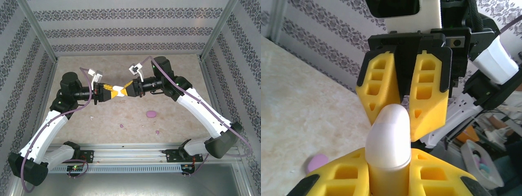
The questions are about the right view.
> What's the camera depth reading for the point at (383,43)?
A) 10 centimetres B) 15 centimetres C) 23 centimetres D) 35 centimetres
B
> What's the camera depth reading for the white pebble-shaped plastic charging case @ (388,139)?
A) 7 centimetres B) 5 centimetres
A
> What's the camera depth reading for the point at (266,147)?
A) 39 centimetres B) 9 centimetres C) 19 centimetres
A
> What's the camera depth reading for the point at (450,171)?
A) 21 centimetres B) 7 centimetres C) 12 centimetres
B
